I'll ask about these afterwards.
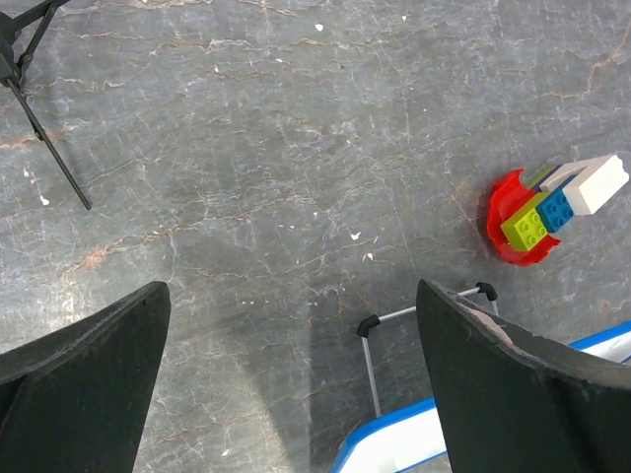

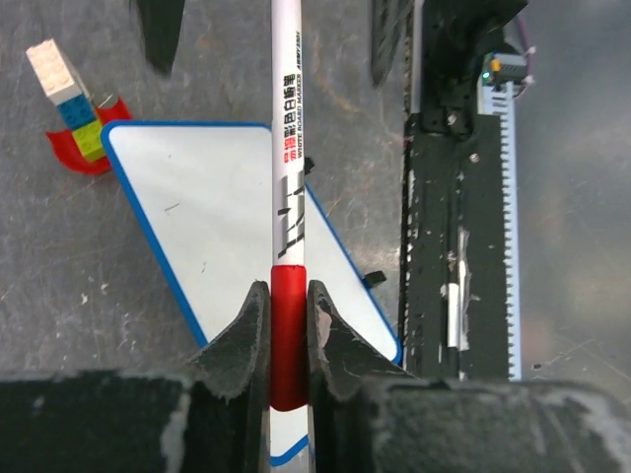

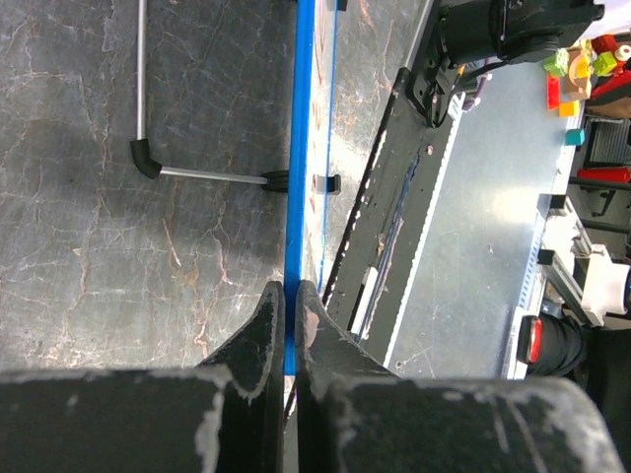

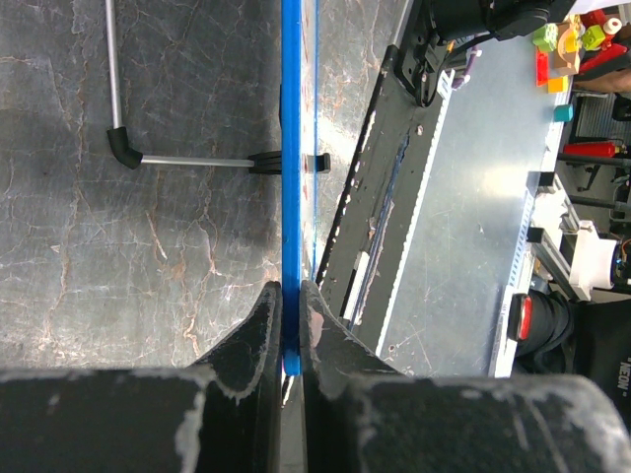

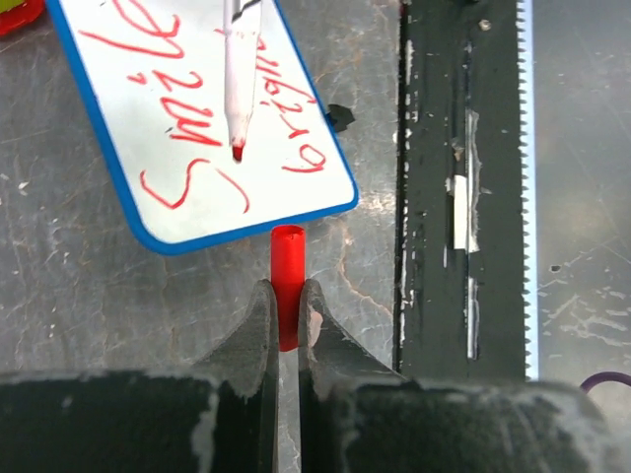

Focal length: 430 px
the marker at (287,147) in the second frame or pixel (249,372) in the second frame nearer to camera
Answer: pixel (249,372) in the second frame
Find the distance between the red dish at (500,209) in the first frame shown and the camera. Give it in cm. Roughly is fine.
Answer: 45
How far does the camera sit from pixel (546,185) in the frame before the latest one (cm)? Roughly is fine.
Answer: 81
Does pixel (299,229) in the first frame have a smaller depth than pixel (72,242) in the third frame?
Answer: No
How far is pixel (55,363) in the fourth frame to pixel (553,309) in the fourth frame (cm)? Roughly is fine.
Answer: 107
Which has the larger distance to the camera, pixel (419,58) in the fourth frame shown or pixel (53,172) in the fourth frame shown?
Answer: pixel (419,58) in the fourth frame shown
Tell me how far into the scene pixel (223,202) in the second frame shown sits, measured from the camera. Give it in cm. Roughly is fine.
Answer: 38
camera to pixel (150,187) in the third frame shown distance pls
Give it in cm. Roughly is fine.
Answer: 27
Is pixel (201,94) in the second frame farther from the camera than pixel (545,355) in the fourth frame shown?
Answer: No
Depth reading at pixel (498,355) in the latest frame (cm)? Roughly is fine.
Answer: 38
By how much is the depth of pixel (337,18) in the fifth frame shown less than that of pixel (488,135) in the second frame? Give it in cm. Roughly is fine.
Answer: 12
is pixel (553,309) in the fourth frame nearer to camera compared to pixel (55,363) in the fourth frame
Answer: No
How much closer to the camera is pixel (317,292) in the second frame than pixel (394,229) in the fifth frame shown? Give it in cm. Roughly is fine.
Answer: 27
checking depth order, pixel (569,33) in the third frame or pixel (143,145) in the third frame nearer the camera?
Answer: pixel (143,145) in the third frame
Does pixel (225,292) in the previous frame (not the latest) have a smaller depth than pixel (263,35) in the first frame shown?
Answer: Yes
